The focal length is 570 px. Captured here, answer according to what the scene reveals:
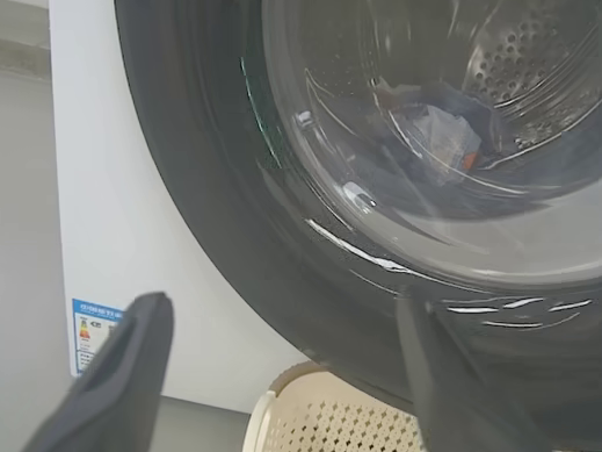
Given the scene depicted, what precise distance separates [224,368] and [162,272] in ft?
0.432

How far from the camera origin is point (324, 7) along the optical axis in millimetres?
400

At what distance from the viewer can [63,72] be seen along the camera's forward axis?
428 millimetres

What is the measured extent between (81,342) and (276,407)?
221 millimetres

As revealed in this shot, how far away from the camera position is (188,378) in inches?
23.47

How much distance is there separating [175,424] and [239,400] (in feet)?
0.250

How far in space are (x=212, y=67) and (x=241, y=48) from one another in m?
0.024

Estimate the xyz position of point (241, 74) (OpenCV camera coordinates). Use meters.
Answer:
(-0.040, -0.105, 0.397)

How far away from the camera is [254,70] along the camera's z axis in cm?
40.0

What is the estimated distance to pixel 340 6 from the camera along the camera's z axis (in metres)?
0.399

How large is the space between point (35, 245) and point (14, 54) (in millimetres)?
539

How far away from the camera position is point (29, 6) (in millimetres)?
1232

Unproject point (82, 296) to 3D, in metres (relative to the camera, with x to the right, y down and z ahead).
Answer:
(-0.212, 0.070, 0.549)

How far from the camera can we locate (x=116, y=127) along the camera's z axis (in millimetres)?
448

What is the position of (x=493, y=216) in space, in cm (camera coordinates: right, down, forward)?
(15.7, -0.7, 45.3)

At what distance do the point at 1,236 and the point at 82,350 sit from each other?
1.041 feet

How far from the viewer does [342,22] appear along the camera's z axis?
15.85 inches

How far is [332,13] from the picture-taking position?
1.320 ft
